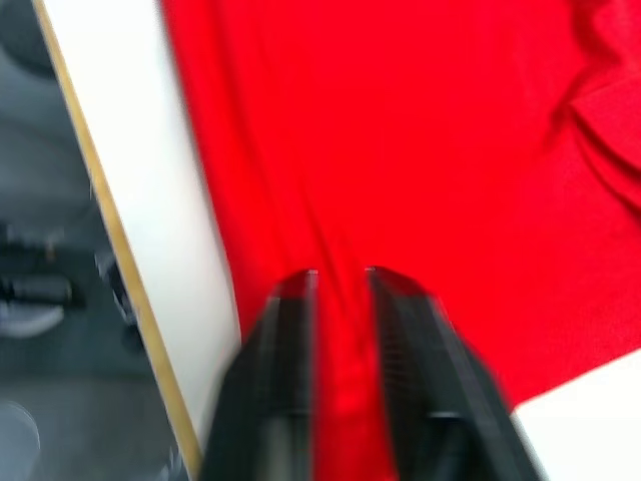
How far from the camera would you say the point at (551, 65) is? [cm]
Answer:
15.6 cm
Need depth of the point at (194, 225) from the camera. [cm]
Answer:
13.8 cm
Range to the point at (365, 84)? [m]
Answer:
0.150 m
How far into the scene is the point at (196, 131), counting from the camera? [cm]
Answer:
14.3 cm
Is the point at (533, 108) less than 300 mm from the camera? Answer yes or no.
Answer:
Yes
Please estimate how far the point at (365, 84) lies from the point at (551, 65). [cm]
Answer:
7.7 cm
